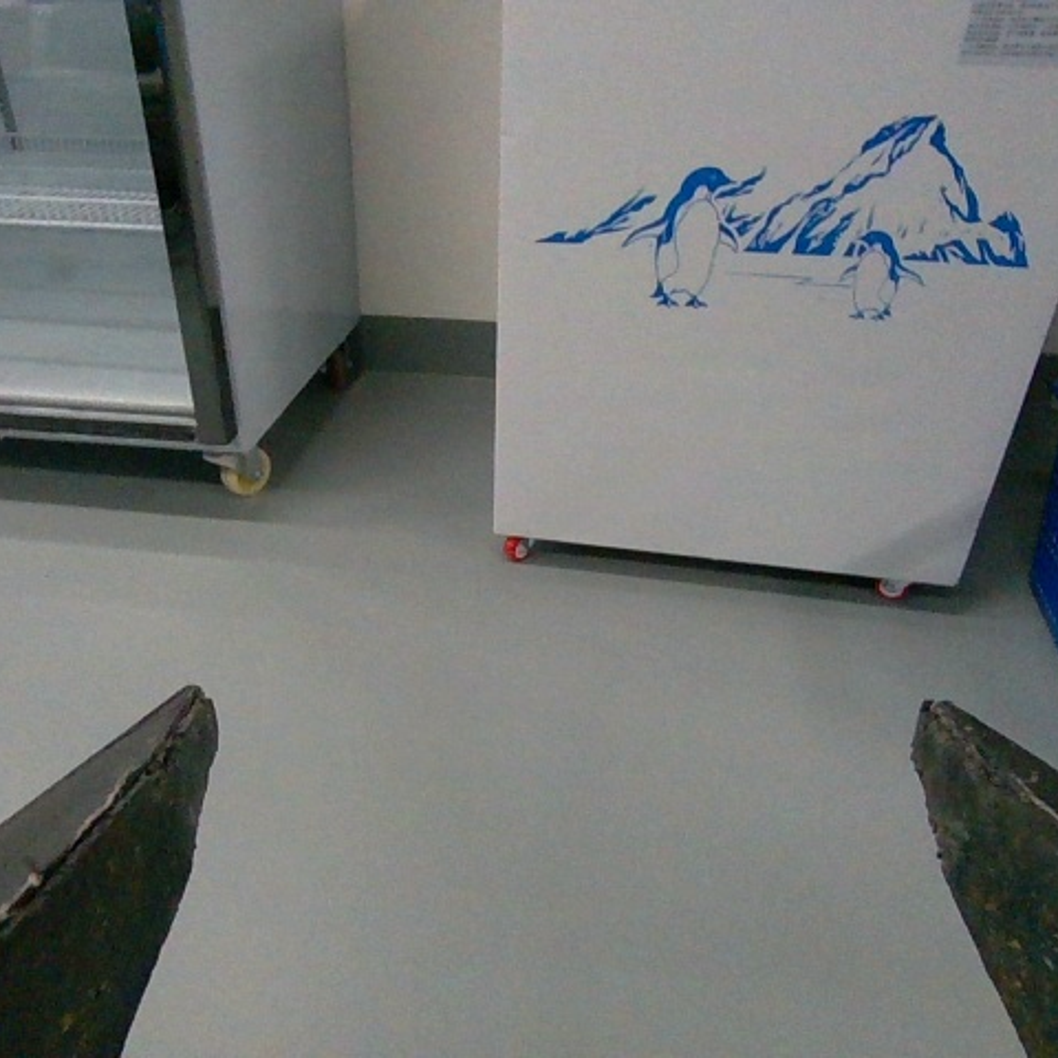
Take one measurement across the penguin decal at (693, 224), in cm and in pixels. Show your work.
Physical span: about 11.5 cm
Edge pixels: (652, 292), (725, 174)
Span in pixels = sqrt((725 - 652)^2 + (292 - 174)^2) = 139 px
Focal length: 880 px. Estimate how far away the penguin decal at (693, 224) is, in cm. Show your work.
Distance from the camera = focal length * physical span / span in pixels = 880 * 11.5 / 139 = 72.8 cm
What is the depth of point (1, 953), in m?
0.063
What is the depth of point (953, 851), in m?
0.092
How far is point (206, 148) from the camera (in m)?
0.818
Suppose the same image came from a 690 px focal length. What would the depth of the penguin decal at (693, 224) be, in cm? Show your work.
Distance from the camera = focal length * physical span / span in pixels = 690 * 11.5 / 139 = 57.1 cm
